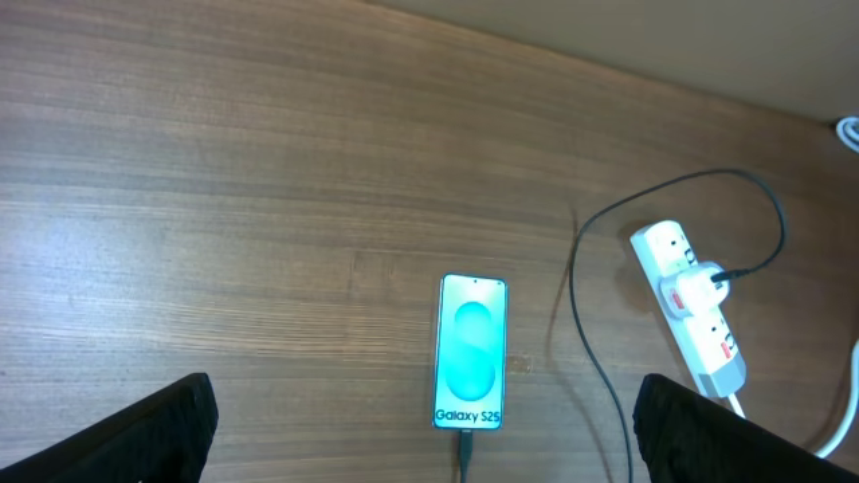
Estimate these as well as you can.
the phone seen at <470, 356> lateral offset (cm): right by 3.9
depth of the phone seen at <470, 356> (cm): 42.2
